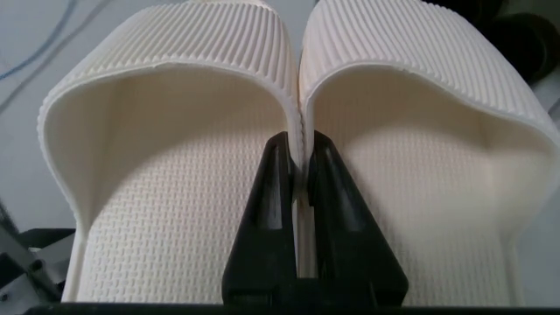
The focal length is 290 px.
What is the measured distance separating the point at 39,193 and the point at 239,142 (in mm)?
883

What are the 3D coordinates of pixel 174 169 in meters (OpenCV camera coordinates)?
(-0.071, 0.010, 0.198)

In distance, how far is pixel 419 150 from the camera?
189 millimetres

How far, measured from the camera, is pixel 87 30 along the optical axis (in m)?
1.037

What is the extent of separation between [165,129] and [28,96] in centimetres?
105.3

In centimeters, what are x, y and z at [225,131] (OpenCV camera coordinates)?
(-3.8, -1.7, 20.8)

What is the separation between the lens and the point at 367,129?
18.8 centimetres

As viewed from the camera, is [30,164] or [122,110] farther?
[30,164]

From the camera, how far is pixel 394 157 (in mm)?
185

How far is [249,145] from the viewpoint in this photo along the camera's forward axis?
0.675 feet

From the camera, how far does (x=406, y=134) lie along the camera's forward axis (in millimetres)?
190

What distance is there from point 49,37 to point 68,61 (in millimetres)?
158

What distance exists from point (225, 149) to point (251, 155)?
19mm

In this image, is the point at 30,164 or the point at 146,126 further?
the point at 30,164

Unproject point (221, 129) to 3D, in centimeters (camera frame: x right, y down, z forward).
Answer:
(-4.1, -1.9, 20.8)

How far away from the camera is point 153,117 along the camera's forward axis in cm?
20.4

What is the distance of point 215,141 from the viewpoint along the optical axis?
20.7 cm

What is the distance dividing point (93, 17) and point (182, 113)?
3.817 feet

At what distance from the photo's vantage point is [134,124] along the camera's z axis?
20.1 cm

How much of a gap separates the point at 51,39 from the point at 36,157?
475 mm
